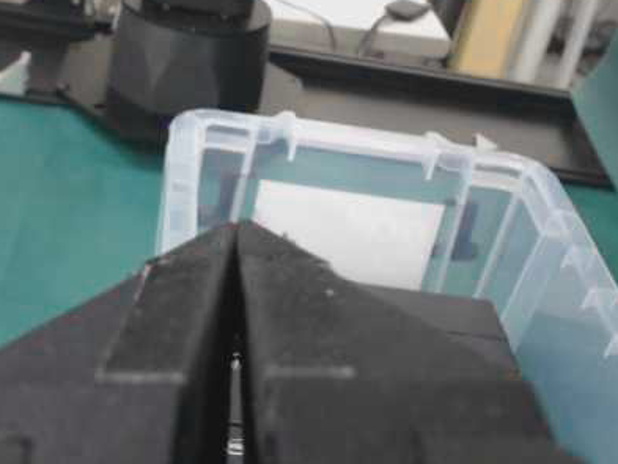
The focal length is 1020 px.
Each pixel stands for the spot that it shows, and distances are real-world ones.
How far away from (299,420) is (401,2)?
3.809ft

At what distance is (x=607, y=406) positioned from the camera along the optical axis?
42.9cm

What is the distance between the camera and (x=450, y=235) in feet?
1.754

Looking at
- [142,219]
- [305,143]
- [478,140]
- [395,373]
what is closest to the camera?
[395,373]

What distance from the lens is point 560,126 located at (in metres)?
0.911

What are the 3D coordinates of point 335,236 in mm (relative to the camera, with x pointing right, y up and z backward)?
(14, -2, -540)

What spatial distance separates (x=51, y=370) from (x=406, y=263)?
45.8 centimetres

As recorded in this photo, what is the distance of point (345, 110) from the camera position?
0.887 m

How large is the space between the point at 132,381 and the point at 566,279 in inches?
16.40

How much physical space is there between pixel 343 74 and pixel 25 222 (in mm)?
395

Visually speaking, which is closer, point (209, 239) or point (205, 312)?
point (205, 312)

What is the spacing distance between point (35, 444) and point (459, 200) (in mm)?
457

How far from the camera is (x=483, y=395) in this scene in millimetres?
88

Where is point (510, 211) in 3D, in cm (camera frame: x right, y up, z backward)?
(10.2, 1.1, -52.6)

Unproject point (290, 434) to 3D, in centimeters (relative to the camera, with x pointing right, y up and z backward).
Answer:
(-0.2, -1.7, -8.4)

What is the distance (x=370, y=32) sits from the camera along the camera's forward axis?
1146mm

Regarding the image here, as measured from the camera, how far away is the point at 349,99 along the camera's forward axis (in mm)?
907

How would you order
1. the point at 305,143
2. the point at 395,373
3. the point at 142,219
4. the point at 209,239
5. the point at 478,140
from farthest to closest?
the point at 478,140 → the point at 142,219 → the point at 305,143 → the point at 209,239 → the point at 395,373

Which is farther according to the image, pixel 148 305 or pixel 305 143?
pixel 305 143

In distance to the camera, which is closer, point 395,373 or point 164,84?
point 395,373

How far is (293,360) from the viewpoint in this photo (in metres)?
0.096

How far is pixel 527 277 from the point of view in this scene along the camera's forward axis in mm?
520

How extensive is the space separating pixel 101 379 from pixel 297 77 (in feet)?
2.820
